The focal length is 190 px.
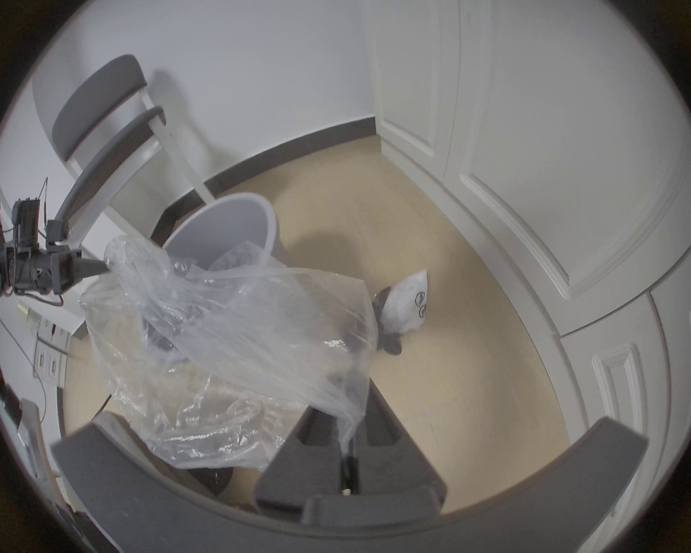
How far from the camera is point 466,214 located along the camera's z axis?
36.3 cm

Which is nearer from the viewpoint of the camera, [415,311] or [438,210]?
[415,311]

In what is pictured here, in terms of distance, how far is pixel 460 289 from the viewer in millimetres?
350

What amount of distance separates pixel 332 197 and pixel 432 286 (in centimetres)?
40.7

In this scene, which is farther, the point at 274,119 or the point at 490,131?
the point at 274,119

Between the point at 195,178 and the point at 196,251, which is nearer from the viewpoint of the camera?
the point at 196,251

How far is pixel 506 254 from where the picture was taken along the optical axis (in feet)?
0.927

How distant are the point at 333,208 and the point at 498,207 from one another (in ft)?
1.382

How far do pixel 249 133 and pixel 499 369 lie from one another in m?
1.093

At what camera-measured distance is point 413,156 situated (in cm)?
45.1

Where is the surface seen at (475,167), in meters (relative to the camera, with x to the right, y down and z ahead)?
(0.243, -0.205, 0.270)

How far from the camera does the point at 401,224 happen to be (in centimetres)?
46.1

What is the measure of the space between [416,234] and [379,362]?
0.310 meters

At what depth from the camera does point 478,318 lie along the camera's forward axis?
0.314 meters

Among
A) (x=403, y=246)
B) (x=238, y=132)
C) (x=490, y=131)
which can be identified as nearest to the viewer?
(x=490, y=131)

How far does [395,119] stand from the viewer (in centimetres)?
43.7

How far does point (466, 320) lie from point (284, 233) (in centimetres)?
50.5

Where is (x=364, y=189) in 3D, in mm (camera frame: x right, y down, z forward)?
(60, -280, 557)

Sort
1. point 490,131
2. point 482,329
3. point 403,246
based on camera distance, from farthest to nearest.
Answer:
point 403,246, point 482,329, point 490,131

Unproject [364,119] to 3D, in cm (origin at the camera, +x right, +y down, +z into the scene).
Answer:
(8.9, -72.5, 69.0)

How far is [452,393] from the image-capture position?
0.262m

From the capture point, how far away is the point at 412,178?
53.6 centimetres

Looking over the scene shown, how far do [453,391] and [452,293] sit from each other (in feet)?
0.619
